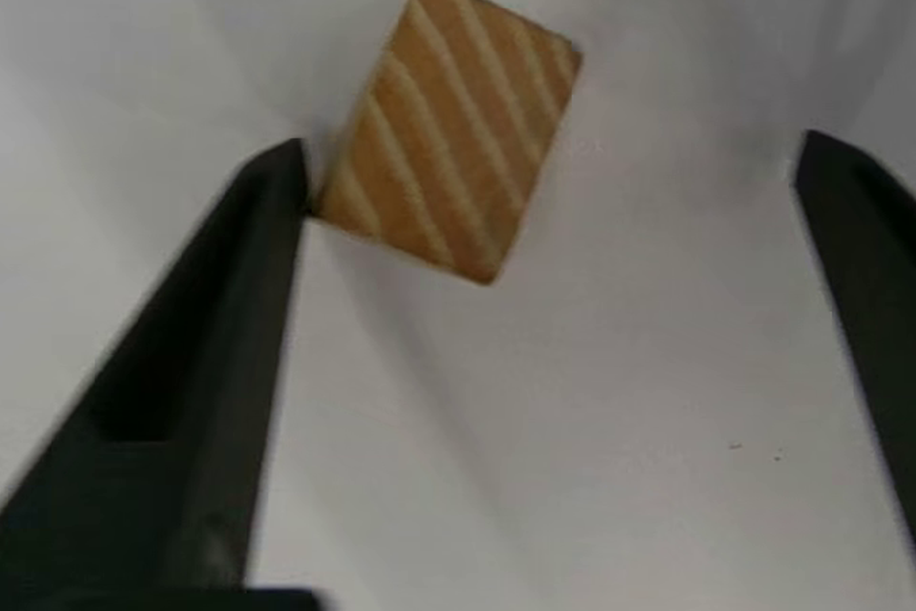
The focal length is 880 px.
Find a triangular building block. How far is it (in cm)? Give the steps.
Location: (449, 132)
Edge pixels: (403, 251), (502, 7)
Size in the image = sqrt((502 - 403)^2 + (251 - 7)^2) = 263 px
Actual size: about 3.6 cm
Distance = focal length * actual size / size in the image = 880 * 3.6 / 263 = 12.0 cm
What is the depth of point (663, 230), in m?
0.145
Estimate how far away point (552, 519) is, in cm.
20.7
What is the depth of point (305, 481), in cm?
20.4
